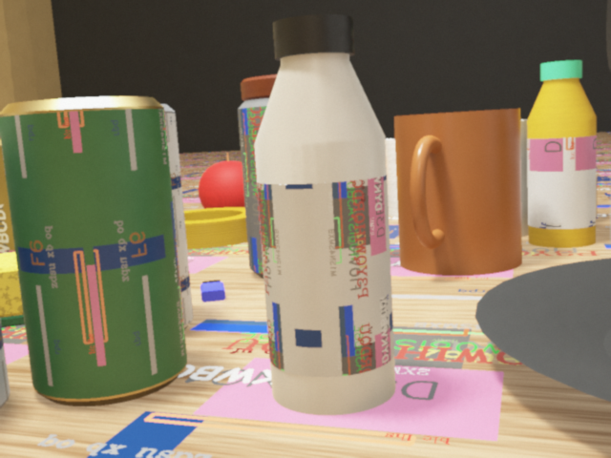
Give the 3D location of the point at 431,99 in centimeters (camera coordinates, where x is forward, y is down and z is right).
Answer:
(308.3, -59.7, 58.4)

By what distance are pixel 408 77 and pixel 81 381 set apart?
2.99 m

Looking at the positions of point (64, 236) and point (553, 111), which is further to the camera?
point (553, 111)

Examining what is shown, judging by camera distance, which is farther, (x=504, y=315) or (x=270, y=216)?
(x=504, y=315)

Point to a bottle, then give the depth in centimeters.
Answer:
[561,160], 51.1 centimeters

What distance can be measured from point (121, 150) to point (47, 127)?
2.8 centimetres

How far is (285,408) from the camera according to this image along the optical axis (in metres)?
0.26

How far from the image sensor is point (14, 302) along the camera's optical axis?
1.286 feet

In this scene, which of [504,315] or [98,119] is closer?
[98,119]

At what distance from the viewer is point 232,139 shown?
3.43 meters

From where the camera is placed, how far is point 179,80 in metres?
3.47

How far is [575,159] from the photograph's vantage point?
509 mm

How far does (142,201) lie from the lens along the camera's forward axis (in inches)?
10.44

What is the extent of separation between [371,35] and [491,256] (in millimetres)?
2831

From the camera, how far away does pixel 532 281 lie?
0.35 meters

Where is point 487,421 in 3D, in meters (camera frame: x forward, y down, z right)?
(0.235, 0.068, 0.064)

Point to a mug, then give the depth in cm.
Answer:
[459,192], 44.2 cm

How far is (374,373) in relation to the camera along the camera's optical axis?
0.821ft

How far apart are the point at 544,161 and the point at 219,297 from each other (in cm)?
27.5
